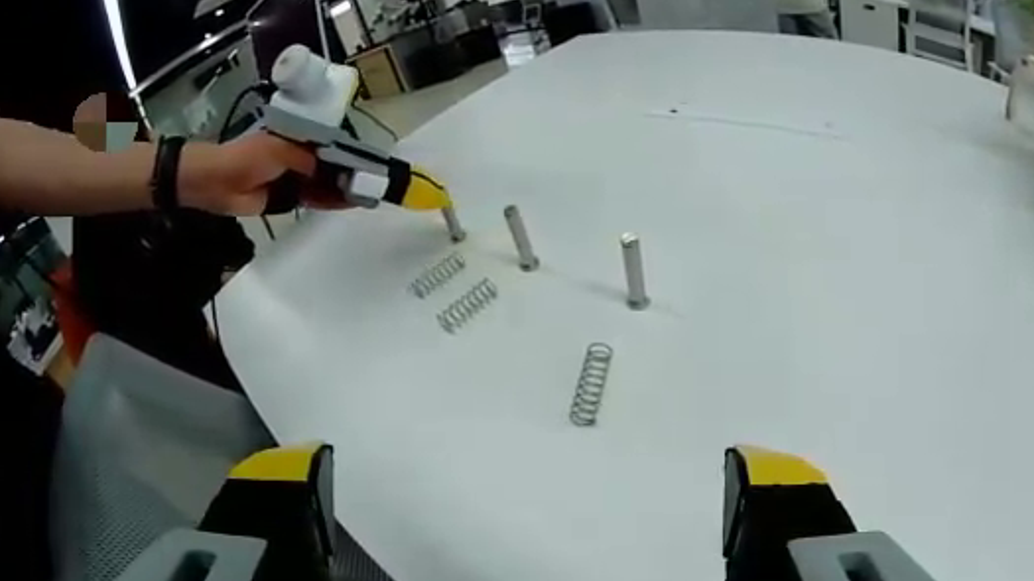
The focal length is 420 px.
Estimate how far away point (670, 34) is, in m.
0.914
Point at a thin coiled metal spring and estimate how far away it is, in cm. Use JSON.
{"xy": [436, 274], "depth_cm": 38.5}
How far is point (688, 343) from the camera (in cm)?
25.2
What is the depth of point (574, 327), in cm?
29.1
